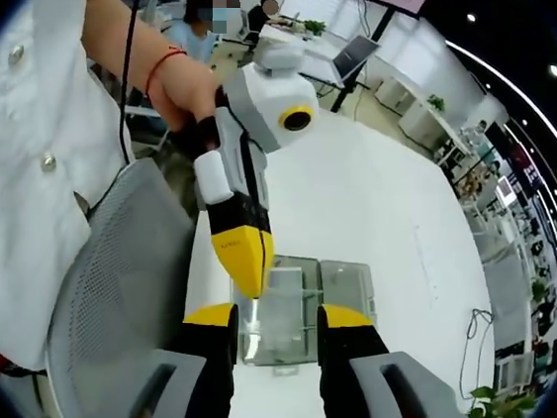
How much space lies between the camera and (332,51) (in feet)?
6.844

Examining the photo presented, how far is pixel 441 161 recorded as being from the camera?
113.87 inches

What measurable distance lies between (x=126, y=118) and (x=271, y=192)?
87.7 cm

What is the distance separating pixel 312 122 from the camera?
163mm

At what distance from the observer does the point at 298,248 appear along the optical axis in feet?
1.216

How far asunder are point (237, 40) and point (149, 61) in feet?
14.601

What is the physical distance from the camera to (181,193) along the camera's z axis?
3.714 feet

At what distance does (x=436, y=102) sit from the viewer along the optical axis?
2.832 m

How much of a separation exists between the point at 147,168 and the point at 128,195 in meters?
0.041

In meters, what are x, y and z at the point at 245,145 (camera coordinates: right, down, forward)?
(-0.027, -0.054, 0.170)

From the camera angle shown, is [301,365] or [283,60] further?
[301,365]

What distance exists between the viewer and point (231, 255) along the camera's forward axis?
0.122m

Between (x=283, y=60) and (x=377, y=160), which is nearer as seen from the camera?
(x=283, y=60)

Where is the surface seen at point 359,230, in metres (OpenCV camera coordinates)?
(0.182, 0.047, 0.444)

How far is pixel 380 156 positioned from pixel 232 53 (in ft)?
11.196

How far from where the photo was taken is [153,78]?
145 millimetres

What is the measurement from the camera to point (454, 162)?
9.683 feet

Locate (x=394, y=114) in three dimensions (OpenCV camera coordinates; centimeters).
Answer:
(255.1, -209.8, 377.6)

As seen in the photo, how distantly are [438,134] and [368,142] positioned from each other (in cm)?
369.3

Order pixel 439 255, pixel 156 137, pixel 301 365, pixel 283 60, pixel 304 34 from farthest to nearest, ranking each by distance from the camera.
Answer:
pixel 304 34 → pixel 156 137 → pixel 439 255 → pixel 301 365 → pixel 283 60

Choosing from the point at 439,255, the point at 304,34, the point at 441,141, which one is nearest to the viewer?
the point at 439,255

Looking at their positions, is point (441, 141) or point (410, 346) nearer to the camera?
point (410, 346)

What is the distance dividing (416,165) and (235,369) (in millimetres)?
983
